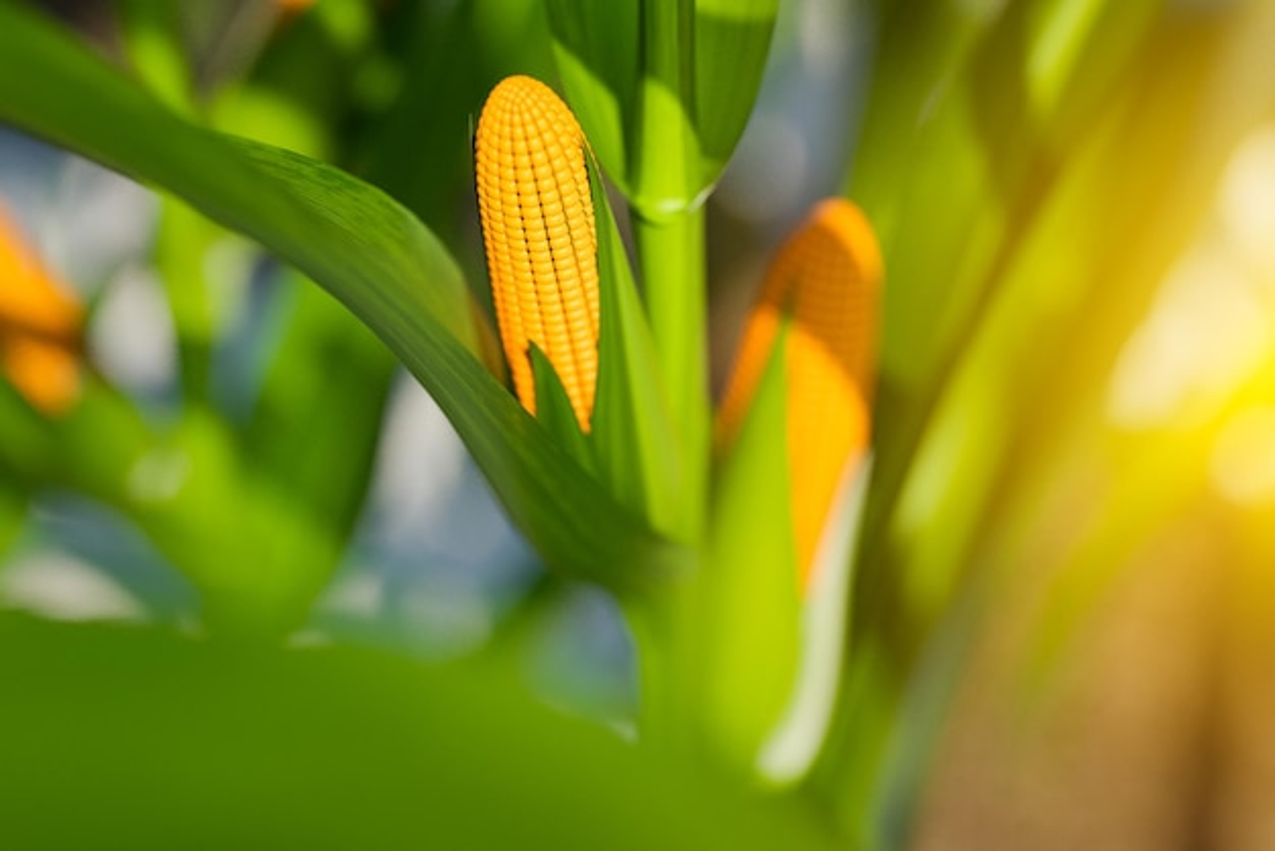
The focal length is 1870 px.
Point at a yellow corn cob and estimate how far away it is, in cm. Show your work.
Pixel: (815, 357)
Endpoints: (803, 585), (827, 202)
Size in the image = sqrt((827 - 803)**2 + (585 - 202)**2) = 384 px
Actual size ~ 13.9 cm
Depth = focal length * actual size / size in the image = 1870 * 13.9 / 384 = 67.7 cm
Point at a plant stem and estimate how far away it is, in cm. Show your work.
Pixel: (683, 341)
Endpoints: (671, 218), (699, 536)
Size in the image = sqrt((699 - 671)**2 + (536 - 218)**2) = 319 px
Actual size ~ 10.4 cm
Depth = focal length * actual size / size in the image = 1870 * 10.4 / 319 = 61.0 cm
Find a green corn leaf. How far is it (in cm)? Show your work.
Pixel: (754, 575)
Endpoints: (742, 766), (787, 322)
Size in the image = sqrt((787 - 742)**2 + (766 - 322)**2) = 446 px
Actual size ~ 16.2 cm
Depth = focal length * actual size / size in the image = 1870 * 16.2 / 446 = 67.9 cm
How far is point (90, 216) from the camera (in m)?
0.90
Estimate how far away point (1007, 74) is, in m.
0.69
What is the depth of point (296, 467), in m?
0.76
